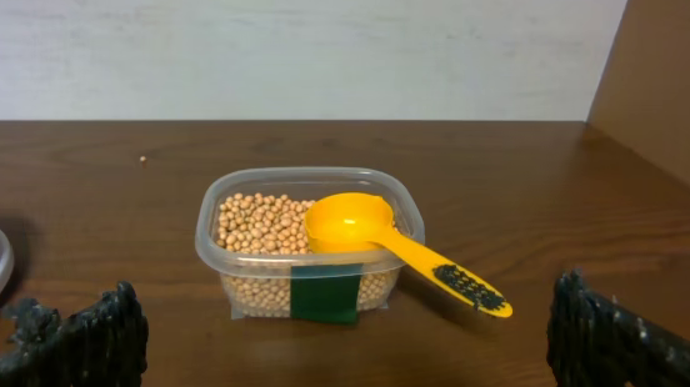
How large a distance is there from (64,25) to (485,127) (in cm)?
60.0

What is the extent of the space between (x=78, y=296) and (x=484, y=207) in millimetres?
385

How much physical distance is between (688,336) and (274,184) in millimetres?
340

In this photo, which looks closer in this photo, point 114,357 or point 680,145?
point 114,357

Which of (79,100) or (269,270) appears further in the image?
(79,100)

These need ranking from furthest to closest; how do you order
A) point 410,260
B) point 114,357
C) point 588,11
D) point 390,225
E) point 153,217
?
point 588,11 → point 153,217 → point 390,225 → point 410,260 → point 114,357

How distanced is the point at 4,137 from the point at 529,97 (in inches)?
30.02

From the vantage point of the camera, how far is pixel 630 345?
6.8cm

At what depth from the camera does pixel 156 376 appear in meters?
0.258

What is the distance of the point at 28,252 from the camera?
1.122 ft

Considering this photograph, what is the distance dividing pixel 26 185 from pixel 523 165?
1.923ft

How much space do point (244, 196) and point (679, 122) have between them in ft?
1.883

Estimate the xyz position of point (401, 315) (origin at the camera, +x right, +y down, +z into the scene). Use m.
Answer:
(0.043, 0.092, 0.312)

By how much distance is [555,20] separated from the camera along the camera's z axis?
1.958 ft

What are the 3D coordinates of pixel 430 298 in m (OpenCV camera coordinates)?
(0.068, 0.084, 0.327)

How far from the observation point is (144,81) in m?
0.545

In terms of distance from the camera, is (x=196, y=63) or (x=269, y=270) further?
(x=196, y=63)

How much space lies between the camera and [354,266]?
0.847 feet

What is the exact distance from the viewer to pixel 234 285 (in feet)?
0.873

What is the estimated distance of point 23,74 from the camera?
0.516 m

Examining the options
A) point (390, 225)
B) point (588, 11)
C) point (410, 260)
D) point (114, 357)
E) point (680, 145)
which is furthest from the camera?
point (588, 11)

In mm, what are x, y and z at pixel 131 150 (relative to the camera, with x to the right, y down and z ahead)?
(-269, -55, 505)

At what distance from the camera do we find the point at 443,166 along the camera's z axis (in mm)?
519
